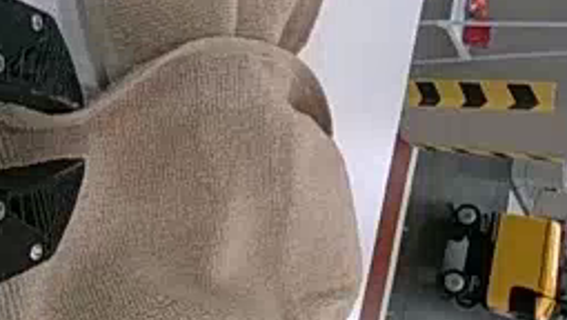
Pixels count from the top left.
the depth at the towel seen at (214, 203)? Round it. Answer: 9 in.
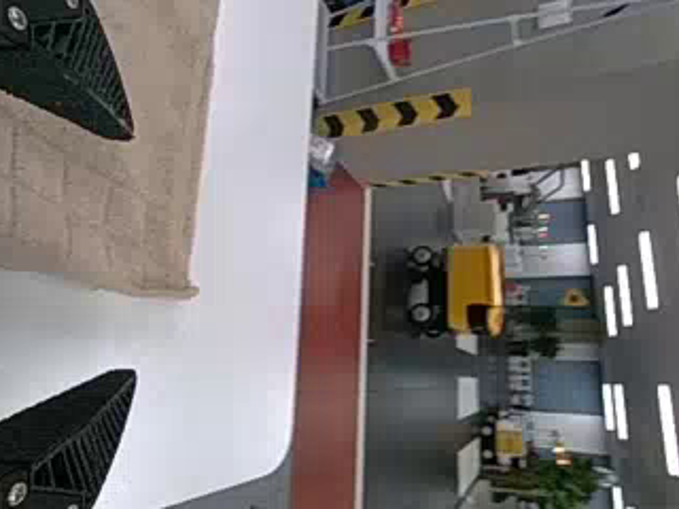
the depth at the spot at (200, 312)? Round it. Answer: 13 in.
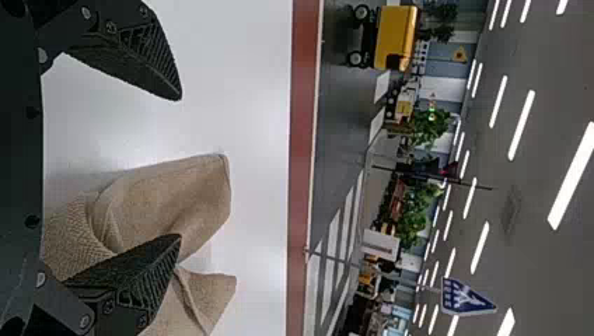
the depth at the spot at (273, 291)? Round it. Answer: 26 in.
